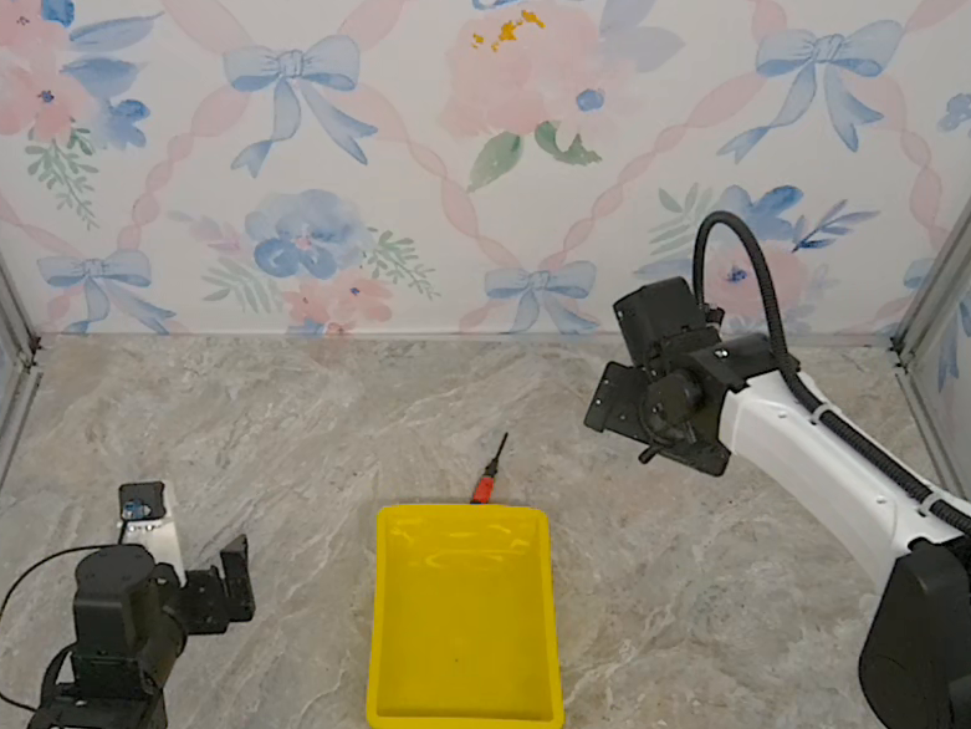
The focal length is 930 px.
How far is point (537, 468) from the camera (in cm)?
109.9
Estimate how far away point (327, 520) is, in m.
1.053
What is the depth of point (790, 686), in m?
0.930
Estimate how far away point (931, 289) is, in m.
1.180
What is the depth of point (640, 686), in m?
0.930
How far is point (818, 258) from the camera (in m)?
1.157
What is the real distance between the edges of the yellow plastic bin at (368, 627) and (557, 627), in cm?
18.2
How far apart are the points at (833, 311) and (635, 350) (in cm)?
59.2
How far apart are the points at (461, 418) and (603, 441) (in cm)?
17.4
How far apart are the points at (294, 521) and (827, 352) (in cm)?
72.7
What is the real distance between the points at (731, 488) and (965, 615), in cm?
57.2
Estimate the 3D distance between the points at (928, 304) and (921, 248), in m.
0.079
